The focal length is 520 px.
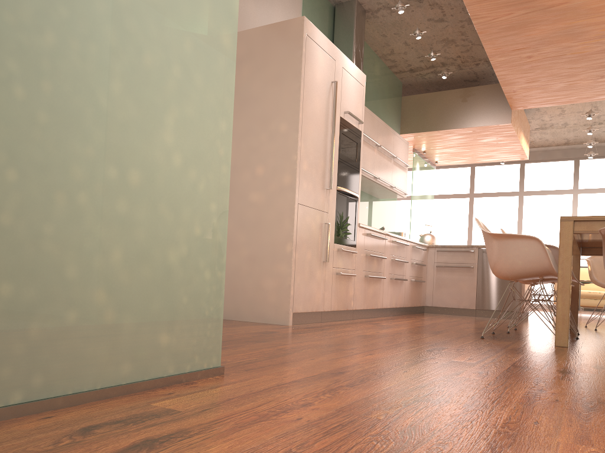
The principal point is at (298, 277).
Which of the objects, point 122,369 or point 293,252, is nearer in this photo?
point 122,369

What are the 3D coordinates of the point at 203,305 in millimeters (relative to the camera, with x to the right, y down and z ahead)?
(-299, 91, 1640)

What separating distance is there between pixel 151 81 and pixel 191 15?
0.29 m

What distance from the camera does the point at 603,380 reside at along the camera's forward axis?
201 cm

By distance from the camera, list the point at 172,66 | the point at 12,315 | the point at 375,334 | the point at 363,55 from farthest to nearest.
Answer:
the point at 363,55
the point at 375,334
the point at 172,66
the point at 12,315

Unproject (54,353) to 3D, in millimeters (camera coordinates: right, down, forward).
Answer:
(-559, 174, 1191)

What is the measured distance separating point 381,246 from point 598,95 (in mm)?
3564

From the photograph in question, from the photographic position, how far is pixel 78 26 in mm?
1214

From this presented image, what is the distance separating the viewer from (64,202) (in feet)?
3.94

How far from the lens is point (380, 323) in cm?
449

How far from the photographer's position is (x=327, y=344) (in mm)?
2727

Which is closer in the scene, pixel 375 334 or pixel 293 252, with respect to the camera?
pixel 375 334

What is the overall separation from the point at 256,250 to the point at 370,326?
42.3 inches

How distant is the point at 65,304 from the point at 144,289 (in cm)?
25

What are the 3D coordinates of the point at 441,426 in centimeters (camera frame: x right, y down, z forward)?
(33, 35, 121)

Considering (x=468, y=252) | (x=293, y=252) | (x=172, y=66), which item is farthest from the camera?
(x=468, y=252)

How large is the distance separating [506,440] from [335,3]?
5.69 metres

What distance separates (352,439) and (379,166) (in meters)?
5.36

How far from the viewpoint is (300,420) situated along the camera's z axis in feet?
3.95

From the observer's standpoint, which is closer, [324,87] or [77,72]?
[77,72]

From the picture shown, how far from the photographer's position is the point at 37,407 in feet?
3.77

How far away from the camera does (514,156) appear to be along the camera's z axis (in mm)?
8772

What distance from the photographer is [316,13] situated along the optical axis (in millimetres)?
5446
